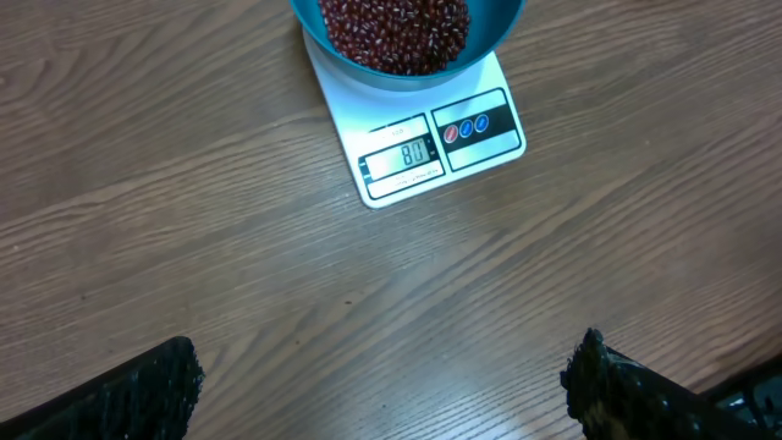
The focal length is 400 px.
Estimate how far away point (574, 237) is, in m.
0.359
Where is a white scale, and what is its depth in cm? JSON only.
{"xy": [428, 136], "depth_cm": 33.7}
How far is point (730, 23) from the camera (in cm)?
39.1
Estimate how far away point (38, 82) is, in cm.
33.5
